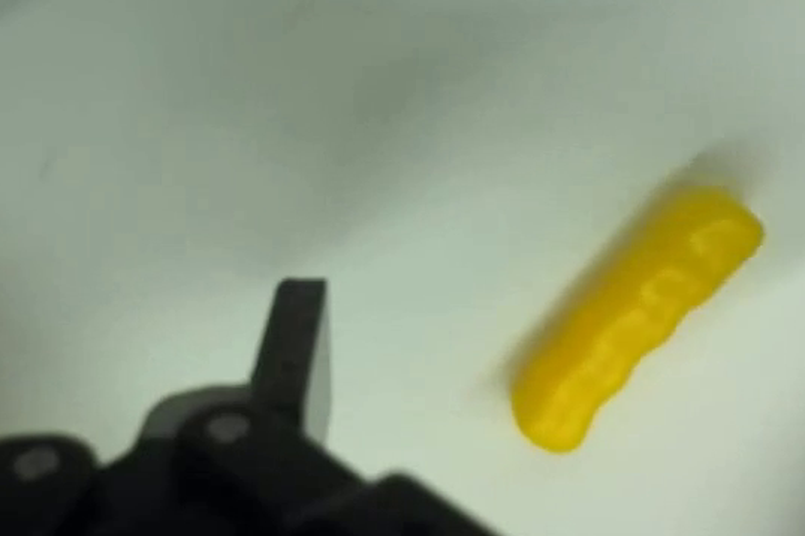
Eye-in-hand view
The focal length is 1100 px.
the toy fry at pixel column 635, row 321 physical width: 0.6 inches
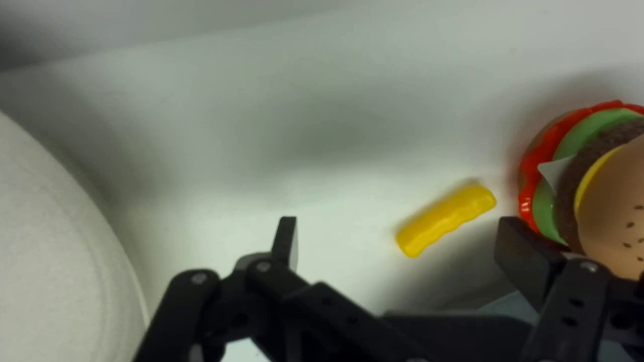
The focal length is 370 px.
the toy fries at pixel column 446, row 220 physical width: 0.6 inches
